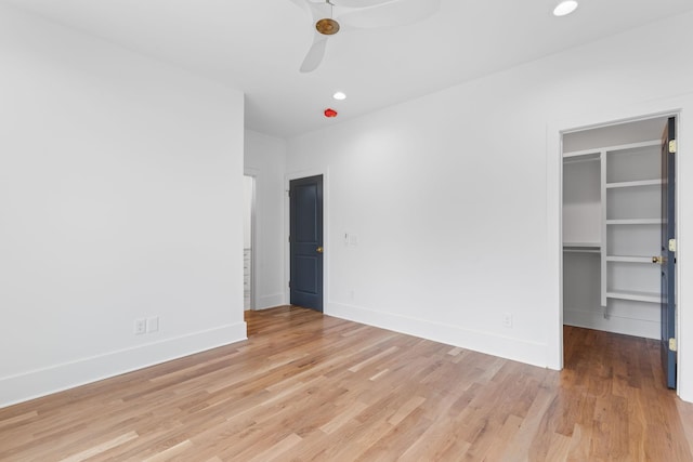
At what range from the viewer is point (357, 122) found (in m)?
4.45

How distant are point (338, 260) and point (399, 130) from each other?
1.97m

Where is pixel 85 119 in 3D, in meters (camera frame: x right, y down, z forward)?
(-2.12, -0.90, 2.65)

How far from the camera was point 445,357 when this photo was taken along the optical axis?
10.4ft

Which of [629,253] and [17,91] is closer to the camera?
[17,91]

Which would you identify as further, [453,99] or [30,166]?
[453,99]

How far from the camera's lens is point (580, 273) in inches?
163

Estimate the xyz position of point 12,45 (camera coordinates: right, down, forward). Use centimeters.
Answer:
(-238, -132, 233)

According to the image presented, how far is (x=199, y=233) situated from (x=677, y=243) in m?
4.04

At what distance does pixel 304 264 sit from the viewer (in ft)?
17.2

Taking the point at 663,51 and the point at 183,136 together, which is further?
the point at 183,136

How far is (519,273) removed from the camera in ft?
10.1

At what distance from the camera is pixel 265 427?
79.8 inches

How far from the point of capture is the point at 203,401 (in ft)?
7.67

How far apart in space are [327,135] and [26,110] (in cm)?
324

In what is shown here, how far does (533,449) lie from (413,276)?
2.17m

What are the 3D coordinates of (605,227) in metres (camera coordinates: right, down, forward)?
(2.93, -0.04, 3.68)

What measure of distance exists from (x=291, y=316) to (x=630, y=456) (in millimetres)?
3754

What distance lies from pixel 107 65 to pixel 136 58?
10.2 inches

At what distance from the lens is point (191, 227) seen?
328cm

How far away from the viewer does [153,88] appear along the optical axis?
3.02 metres
